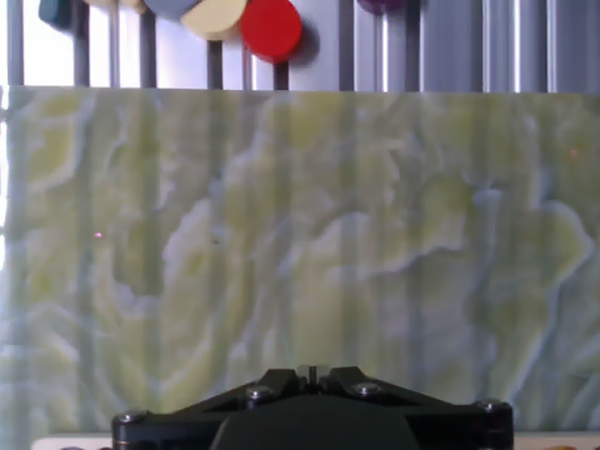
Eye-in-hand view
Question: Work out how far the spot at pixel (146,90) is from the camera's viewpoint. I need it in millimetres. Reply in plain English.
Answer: The camera's distance to the spot at pixel (146,90) comes out to 347 millimetres.

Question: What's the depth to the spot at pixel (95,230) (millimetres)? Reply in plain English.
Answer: In camera coordinates, the spot at pixel (95,230) has a depth of 349 millimetres.

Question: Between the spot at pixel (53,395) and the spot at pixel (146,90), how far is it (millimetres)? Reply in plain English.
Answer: The Euclidean distance from the spot at pixel (146,90) to the spot at pixel (53,395) measures 193 millimetres.

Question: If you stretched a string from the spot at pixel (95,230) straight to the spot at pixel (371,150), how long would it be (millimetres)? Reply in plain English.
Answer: Measured in 3D, the distance from the spot at pixel (95,230) to the spot at pixel (371,150) is 175 millimetres.

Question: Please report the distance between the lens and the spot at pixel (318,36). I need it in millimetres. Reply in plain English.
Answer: The depth of the spot at pixel (318,36) is 343 millimetres.

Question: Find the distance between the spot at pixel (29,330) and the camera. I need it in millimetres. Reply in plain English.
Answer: Along the camera's viewing axis, the spot at pixel (29,330) is 351 millimetres out.

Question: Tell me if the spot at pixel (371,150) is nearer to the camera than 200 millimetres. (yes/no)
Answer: no

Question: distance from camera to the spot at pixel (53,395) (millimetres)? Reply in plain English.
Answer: From where the picture was taken, the spot at pixel (53,395) is about 351 millimetres away.

